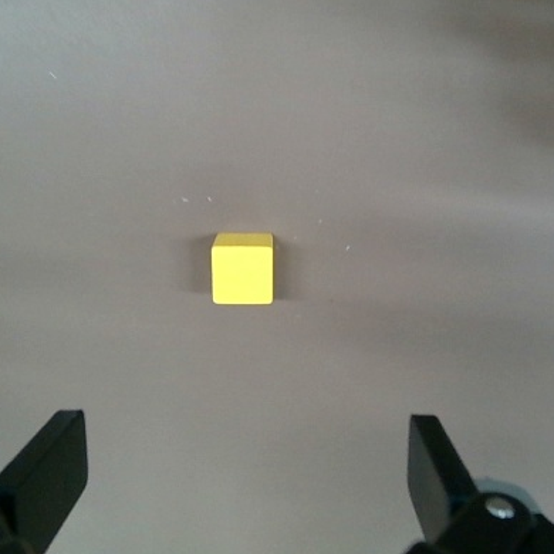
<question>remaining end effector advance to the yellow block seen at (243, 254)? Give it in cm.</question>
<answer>~28.5 cm</answer>
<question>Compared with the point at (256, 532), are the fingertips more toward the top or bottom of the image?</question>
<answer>top</answer>
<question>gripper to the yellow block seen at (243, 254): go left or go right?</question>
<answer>left</answer>
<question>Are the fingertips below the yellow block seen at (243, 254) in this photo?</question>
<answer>yes</answer>
